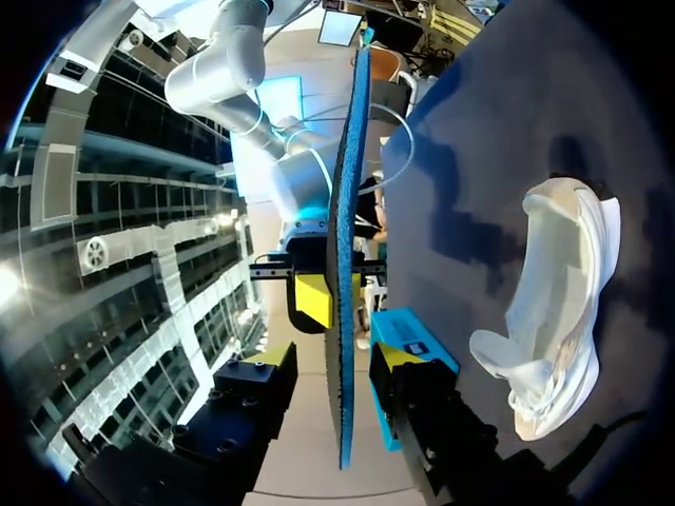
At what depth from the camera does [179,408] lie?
3999 millimetres

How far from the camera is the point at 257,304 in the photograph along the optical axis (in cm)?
778.1

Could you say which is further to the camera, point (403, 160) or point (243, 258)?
point (243, 258)

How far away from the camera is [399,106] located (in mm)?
1194

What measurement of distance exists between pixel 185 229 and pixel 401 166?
5.940 m

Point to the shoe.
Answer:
(559, 306)

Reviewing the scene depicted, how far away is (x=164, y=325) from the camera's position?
3.857 meters

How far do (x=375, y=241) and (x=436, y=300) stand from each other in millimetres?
1633

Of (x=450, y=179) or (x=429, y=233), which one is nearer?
(x=450, y=179)

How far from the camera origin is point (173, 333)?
4.117 meters

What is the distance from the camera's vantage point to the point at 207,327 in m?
5.891

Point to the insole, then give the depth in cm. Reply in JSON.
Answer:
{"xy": [343, 265], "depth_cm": 8.3}

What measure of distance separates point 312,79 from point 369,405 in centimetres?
325.9

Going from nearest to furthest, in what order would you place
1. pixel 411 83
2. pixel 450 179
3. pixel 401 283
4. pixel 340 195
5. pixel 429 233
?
1. pixel 340 195
2. pixel 450 179
3. pixel 429 233
4. pixel 401 283
5. pixel 411 83

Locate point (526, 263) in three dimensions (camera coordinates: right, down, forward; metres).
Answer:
(0.179, 0.004, 0.151)

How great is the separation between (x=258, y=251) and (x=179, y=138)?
5.216 metres

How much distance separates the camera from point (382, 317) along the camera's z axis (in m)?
0.684

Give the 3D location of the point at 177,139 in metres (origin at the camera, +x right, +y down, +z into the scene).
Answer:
(-4.358, -3.281, 4.367)

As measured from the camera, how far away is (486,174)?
290 millimetres
